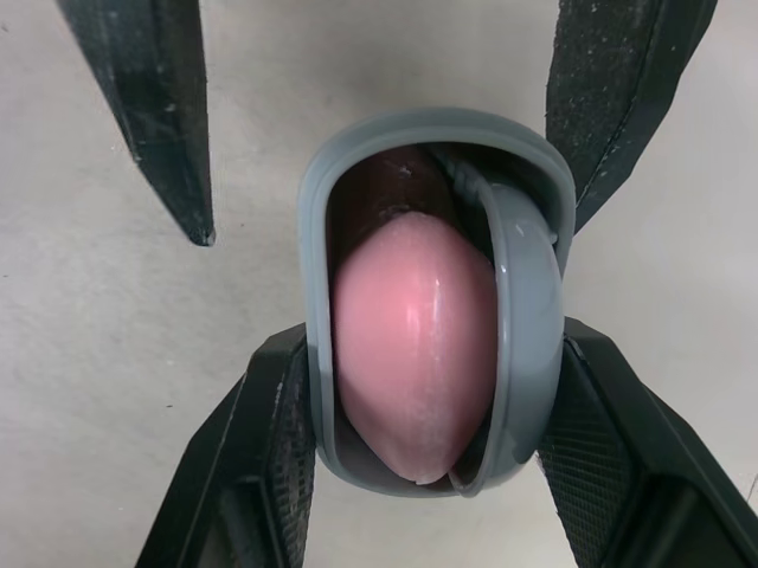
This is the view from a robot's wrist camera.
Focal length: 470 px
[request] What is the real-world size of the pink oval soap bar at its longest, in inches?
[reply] 1.6 inches
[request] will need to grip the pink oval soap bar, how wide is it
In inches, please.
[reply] 0.9 inches
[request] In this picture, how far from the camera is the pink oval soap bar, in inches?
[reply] 2.4 inches
